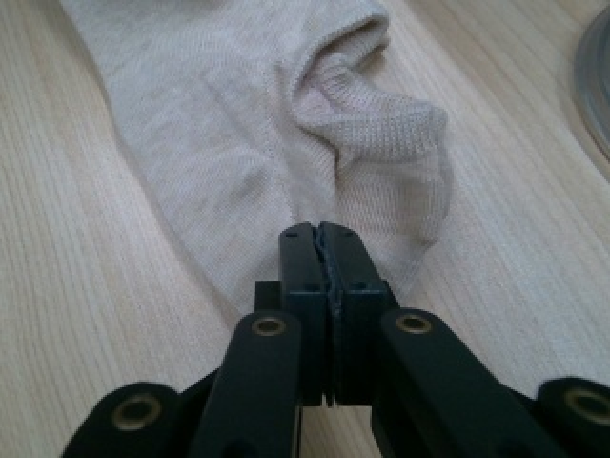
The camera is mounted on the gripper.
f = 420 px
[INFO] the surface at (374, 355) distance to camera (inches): 2.5
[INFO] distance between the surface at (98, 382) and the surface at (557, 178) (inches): 5.5
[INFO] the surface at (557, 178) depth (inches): 4.8
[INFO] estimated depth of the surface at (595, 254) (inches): 4.6
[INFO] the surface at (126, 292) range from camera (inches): 4.6
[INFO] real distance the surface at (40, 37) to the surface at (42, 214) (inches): 2.6
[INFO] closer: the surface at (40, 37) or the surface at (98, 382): surface at (98, 382)
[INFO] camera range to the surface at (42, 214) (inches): 4.8
